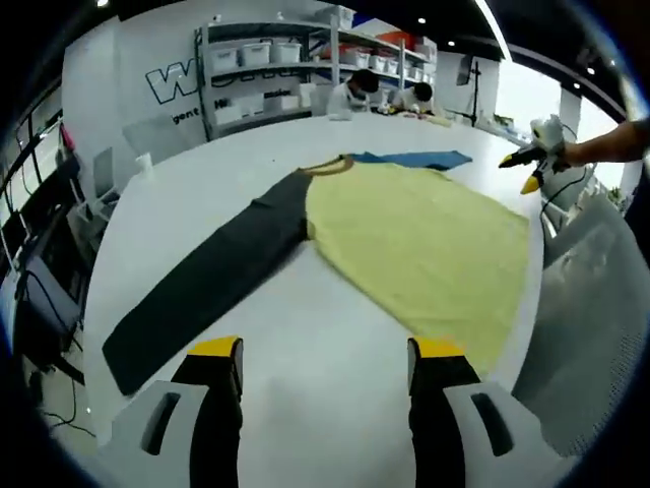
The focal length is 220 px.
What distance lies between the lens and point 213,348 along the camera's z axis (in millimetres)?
86

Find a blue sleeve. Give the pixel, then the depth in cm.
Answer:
(411, 158), 51.1 cm

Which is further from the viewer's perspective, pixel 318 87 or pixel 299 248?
pixel 318 87

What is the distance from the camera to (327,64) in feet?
6.157

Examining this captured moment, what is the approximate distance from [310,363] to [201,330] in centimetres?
10.9

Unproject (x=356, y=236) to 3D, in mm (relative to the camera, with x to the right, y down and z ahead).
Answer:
(34, -9, 265)

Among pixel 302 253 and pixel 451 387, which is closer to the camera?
pixel 451 387

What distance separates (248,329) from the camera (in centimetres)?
17.4

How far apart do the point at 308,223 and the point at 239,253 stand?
0.313ft

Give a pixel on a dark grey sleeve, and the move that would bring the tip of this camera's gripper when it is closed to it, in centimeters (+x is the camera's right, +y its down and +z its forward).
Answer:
(213, 280), offset (-12.7, -0.9, 9.0)

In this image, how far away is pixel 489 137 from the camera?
3.505ft

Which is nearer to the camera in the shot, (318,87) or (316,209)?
(316,209)

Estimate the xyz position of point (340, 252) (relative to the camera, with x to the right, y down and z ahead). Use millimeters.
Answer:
(13, 10, 244)

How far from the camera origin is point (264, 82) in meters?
2.099

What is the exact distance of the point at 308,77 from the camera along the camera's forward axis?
2.378 m

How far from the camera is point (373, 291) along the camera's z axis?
0.668 ft

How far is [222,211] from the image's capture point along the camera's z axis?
1.070 ft

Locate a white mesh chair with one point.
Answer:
(589, 304)

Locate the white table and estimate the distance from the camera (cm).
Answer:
(334, 377), 14.3 cm

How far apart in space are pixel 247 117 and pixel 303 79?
4.452 ft

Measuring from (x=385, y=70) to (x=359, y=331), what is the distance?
367.9 centimetres
